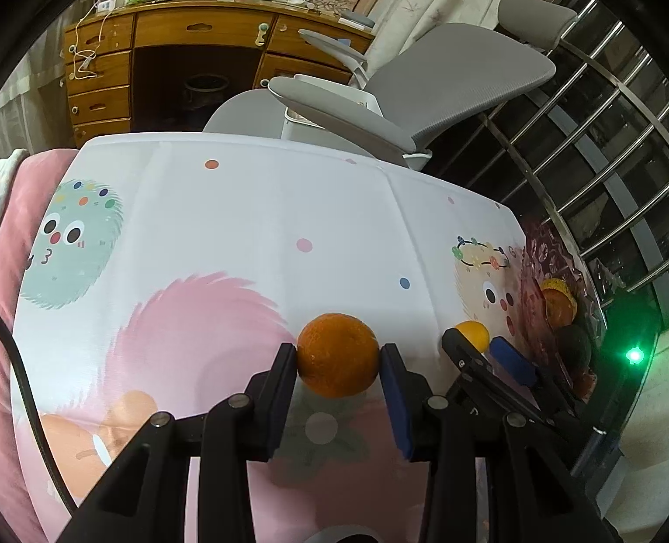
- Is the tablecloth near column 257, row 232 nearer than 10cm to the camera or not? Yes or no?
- no
